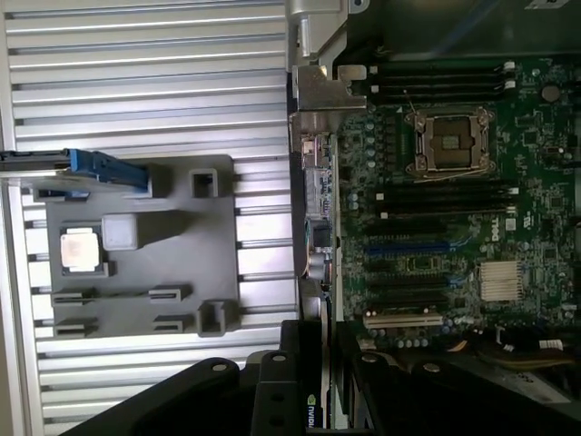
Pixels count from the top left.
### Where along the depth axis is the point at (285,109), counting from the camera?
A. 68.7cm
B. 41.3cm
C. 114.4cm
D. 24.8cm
B

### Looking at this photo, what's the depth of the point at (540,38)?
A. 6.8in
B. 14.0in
B

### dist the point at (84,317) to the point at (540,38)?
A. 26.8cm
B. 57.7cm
B

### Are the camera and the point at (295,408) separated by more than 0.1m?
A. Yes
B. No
B

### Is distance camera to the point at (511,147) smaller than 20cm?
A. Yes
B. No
B

